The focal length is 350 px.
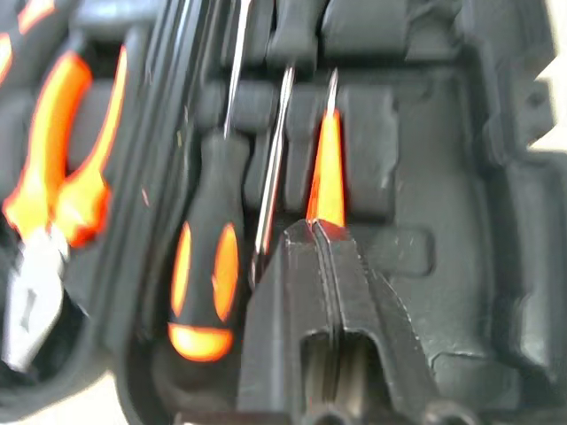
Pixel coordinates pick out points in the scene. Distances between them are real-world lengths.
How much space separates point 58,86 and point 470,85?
7.16 inches

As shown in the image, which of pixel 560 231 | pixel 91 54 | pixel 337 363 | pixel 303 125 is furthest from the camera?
pixel 91 54

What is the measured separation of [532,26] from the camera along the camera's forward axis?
0.426 feet

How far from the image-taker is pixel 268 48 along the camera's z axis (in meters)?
0.148

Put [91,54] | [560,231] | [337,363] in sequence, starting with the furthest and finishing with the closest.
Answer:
[91,54]
[560,231]
[337,363]

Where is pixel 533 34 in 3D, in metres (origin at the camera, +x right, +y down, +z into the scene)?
(0.093, -0.067, 0.129)

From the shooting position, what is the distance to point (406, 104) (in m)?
0.151

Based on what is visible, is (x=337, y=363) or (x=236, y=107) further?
(x=236, y=107)

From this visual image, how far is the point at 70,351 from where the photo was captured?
0.422 feet

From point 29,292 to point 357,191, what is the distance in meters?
0.132

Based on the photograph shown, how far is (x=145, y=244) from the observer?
128 mm

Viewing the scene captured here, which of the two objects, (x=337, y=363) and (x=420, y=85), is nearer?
(x=337, y=363)

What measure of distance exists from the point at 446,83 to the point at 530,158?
5.1cm

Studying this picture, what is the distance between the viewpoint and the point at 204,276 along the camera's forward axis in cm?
12.2

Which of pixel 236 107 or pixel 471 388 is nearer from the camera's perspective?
pixel 471 388

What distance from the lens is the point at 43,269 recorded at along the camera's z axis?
0.137 meters

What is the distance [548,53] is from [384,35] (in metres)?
0.059

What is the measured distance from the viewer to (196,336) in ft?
0.388

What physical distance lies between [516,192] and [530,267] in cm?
2.6

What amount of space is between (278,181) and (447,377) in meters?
0.093

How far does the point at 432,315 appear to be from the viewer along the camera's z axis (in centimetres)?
12.6

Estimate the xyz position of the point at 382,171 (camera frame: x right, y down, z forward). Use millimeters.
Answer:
(36, -16, 126)

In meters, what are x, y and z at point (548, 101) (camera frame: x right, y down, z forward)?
(0.092, -0.039, 0.120)
